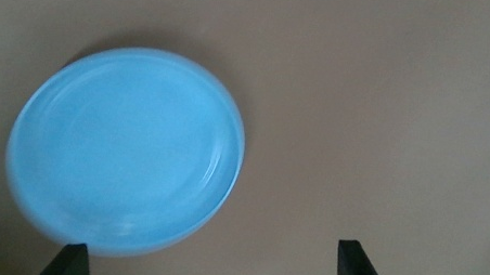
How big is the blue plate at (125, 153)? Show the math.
True span ≈ 20.1 cm
Opposite edges: (18, 117), (233, 184)
Span in the image = √((233 - 18)² + (184 - 117)²) = 225 px
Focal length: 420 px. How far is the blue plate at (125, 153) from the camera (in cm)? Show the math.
Depth = focal length · true span / span in the image = 420 · 20.1 / 225 = 37.5 cm
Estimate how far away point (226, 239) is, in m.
0.460
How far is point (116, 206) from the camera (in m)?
0.400
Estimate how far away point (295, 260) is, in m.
0.500
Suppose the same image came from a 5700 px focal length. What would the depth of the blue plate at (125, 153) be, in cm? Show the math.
Depth = focal length · true span / span in the image = 5700 · 20.1 / 225 = 509.2 cm
